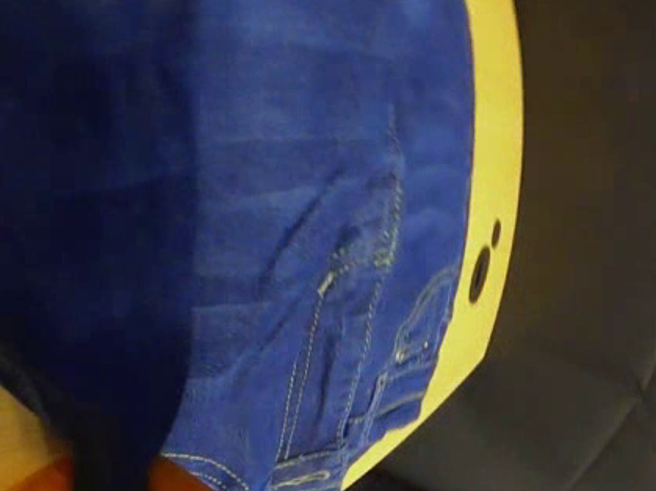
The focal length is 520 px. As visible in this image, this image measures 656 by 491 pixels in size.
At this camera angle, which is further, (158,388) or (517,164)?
(517,164)

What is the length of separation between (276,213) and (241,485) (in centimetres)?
11.6

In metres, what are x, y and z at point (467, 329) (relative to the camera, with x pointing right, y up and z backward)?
(0.142, -0.088, -0.475)

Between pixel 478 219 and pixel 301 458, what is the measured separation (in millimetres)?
280

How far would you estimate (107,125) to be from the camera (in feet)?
0.32

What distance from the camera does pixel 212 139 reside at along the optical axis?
0.12 m

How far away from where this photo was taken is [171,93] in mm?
110

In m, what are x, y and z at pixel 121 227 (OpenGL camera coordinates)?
(-0.046, 0.005, -0.105)

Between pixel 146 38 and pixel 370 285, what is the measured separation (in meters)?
0.14

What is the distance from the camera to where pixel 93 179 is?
97 millimetres

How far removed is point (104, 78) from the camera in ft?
0.31

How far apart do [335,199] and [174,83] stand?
0.08 m

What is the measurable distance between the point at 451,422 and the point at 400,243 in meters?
0.51

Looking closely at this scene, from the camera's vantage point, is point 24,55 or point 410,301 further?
point 410,301

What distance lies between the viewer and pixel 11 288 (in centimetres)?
8.6

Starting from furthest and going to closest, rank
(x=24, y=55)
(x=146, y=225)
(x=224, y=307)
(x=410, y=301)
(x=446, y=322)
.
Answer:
(x=446, y=322)
(x=410, y=301)
(x=224, y=307)
(x=146, y=225)
(x=24, y=55)

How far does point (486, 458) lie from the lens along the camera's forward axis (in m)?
0.61

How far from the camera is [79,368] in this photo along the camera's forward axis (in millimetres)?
104

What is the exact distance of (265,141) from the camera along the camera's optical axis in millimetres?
139

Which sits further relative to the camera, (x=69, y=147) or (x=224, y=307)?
(x=224, y=307)

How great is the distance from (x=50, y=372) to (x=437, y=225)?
0.24m

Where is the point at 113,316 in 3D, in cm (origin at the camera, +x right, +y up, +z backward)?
(-4.9, -1.9, -10.8)

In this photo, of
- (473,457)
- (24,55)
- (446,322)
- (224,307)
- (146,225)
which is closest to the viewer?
(24,55)
